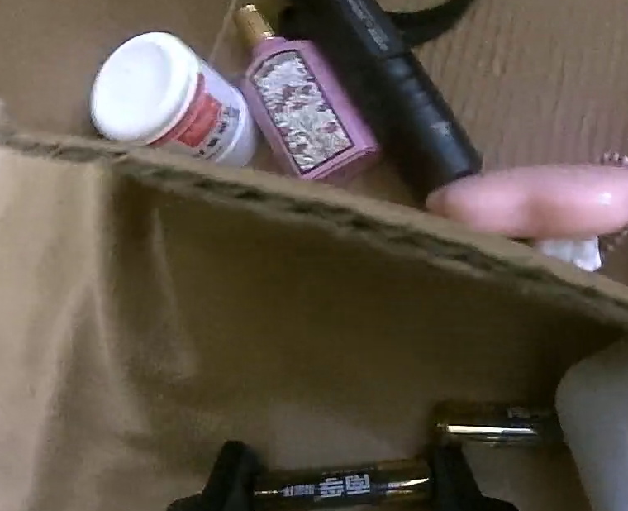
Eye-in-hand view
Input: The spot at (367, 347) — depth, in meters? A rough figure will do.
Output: It's roughly 0.12 meters from the lens.
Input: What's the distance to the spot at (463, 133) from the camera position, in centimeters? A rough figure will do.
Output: Looks like 12 centimeters.
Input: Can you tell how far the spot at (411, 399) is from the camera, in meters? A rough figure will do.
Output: Around 0.12 meters.
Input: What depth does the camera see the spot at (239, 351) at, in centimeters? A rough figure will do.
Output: About 13 centimeters.
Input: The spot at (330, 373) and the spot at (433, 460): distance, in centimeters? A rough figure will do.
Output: It comes to 3 centimeters.
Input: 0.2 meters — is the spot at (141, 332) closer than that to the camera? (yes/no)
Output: yes
